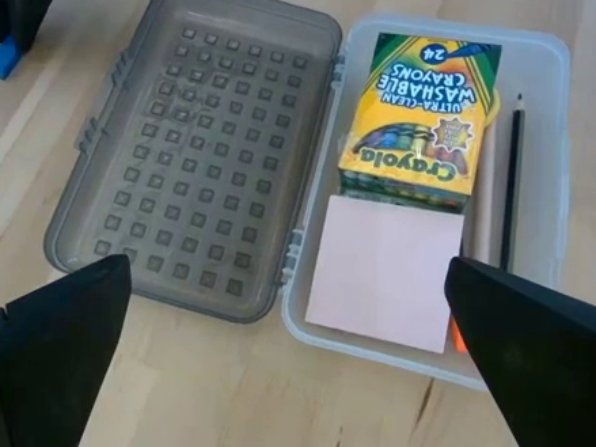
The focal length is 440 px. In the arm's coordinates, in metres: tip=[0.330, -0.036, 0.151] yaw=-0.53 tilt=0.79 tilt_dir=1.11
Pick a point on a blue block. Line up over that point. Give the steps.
Blue block: at (0, 64)
Where the gripper would land: (285, 358)
Offset right in the image ~ -0.220 m
Offset up in the image ~ 0.226 m
Image right, in the arm's axes = (cos(yaw), sin(yaw)) = (cos(-0.53), sin(-0.53)) = (0.863, -0.506)
Image up, in the arm's axes = (-sin(yaw), cos(yaw)) = (0.506, 0.863)
Move = offset right * image right + offset up * image up = -0.220 * (0.863, -0.506) + 0.226 * (0.506, 0.863) = (-0.076, 0.306) m
Goal = tip + move = (0.330, -0.036) + (-0.076, 0.306) = (0.254, 0.270) m
Distance to move = sqrt((-0.076)**2 + 0.306**2) = 0.315 m
Already lined up (within 0.02 m)? 0.315 >= 0.02, so no
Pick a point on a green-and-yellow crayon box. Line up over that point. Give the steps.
Green-and-yellow crayon box: at (428, 106)
Where the gripper would land: (285, 358)
Offset right in the image ~ 0.087 m
Offset up in the image ~ 0.130 m
Image right, in the arm's axes = (cos(yaw), sin(yaw)) = (cos(-0.53), sin(-0.53)) = (0.863, -0.506)
Image up, in the arm's axes = (-sin(yaw), cos(yaw)) = (0.506, 0.863)
Move = offset right * image right + offset up * image up = 0.087 * (0.863, -0.506) + 0.130 * (0.506, 0.863) = (0.141, 0.068) m
Goal = tip + move = (0.330, -0.036) + (0.141, 0.068) = (0.471, 0.032) m
Distance to move = sqrt(0.141**2 + 0.068**2) = 0.157 m
Already lined up (within 0.02 m)? 0.157 >= 0.02, so no
